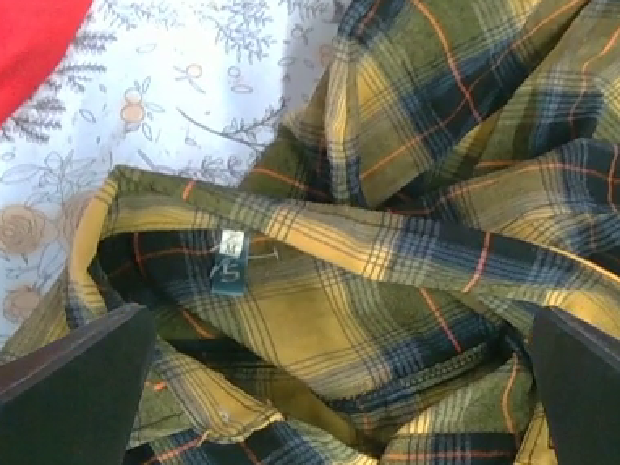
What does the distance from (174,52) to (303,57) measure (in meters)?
0.075

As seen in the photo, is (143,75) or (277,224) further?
(143,75)

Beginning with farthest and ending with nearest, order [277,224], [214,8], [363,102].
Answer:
1. [214,8]
2. [363,102]
3. [277,224]

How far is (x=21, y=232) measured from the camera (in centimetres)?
34.6

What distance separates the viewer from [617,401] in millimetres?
99

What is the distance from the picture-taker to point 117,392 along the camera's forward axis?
132mm

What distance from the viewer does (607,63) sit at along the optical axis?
31.3 cm

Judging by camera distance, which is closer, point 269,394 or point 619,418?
point 619,418

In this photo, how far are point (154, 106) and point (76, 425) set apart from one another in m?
0.275

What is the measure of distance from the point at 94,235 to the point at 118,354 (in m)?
0.131

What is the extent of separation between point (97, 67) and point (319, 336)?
19.9 cm

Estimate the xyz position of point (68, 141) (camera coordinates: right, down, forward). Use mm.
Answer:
(-132, -50, 355)

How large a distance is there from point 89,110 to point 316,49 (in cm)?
13.4

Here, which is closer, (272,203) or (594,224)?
(272,203)

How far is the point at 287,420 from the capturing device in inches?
10.14

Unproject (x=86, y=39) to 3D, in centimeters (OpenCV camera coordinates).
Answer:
(-12.5, -10.8, 36.4)

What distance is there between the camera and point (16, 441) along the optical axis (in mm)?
93

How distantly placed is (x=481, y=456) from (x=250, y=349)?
0.363ft

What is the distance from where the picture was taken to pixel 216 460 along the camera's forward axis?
0.857ft

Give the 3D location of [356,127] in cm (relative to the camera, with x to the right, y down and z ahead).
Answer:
(2.3, -5.2, 31.1)

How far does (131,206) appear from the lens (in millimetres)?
275

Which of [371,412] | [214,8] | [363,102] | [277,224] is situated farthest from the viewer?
[214,8]

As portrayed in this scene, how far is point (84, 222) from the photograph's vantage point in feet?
0.841
